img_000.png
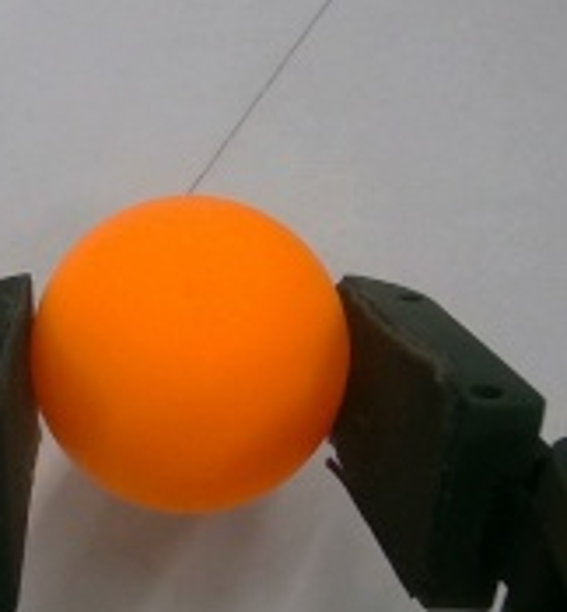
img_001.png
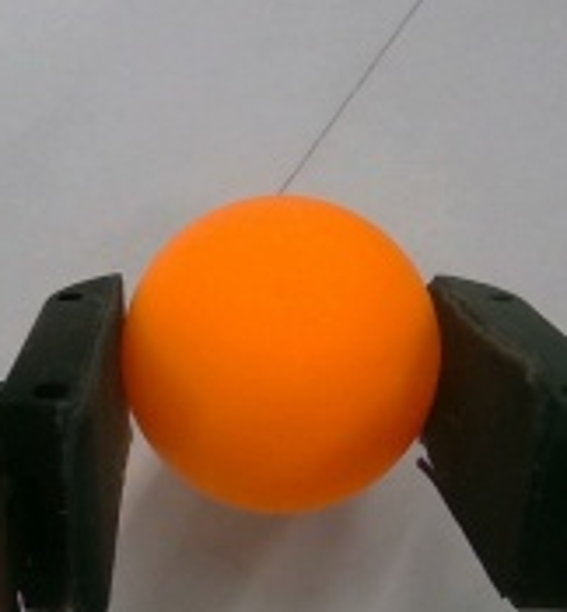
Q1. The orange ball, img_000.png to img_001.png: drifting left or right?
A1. Right

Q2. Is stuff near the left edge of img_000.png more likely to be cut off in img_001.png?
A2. No

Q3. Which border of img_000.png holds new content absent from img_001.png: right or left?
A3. Right

